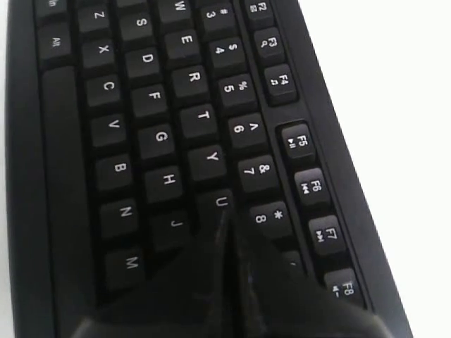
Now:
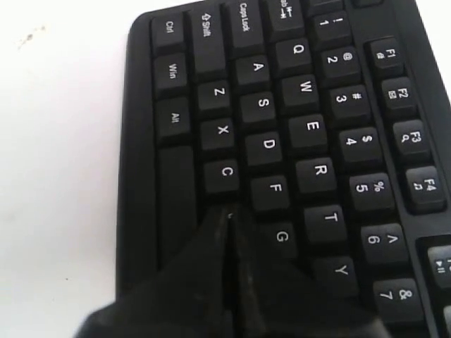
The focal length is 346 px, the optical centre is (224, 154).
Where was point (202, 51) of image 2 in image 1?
out of view
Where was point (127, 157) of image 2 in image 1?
[11, 83]
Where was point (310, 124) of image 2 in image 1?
[184, 38]
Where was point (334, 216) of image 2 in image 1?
[206, 114]
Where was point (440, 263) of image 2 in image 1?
[291, 140]
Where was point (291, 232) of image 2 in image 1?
[169, 132]
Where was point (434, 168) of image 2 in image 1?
[287, 66]
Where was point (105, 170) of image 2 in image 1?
out of view
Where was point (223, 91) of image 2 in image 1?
[102, 15]
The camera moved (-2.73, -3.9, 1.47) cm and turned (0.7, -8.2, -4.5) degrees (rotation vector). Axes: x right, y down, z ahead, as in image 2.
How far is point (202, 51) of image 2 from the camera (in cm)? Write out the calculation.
Match in image 1: out of view, so can't triangulate
Depth ≈ 16.7 cm
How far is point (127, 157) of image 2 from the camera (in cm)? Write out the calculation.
Match in image 1: (11, 83)
Lens distortion: small
With the camera's turn undone = (11, 83) rotated by (-0.7, 8.2, 4.5) degrees = (80, 79)
Disparity in y = 79 - 157 = -78 px
Pixels from centre = 79 - 154 = -75 px
Depth = (focal length × move down - pixels from centre × move ahead) / disparity = (346 × (-3.9) - (-75) × 1.47) / (-78) = (-1349.4 - (-110.25)) / (-78) = -1239.15 / (-78) = 15.9 cm
